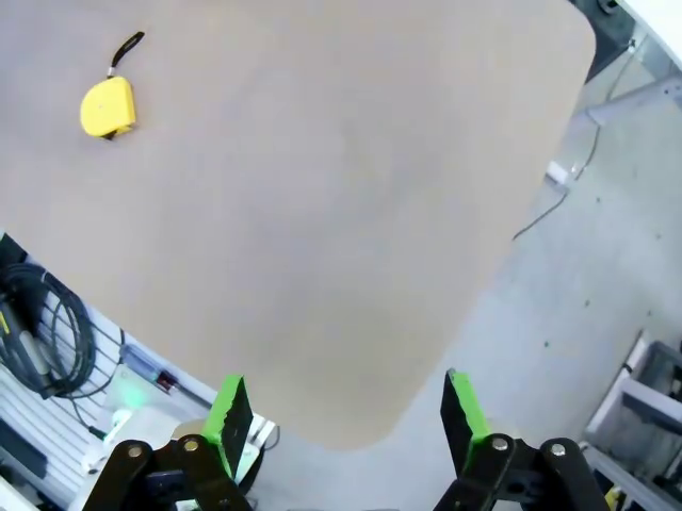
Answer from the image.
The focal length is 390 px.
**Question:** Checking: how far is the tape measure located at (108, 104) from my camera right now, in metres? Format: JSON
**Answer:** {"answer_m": 0.308}

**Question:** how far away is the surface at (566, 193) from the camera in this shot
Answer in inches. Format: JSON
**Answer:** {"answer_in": 49.5}

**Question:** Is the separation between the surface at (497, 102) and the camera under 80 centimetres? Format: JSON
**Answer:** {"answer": true}

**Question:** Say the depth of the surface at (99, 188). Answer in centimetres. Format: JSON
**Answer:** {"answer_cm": 33.6}

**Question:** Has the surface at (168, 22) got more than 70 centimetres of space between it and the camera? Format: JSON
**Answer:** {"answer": false}

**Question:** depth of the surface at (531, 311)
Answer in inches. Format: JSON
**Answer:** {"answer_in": 50.6}

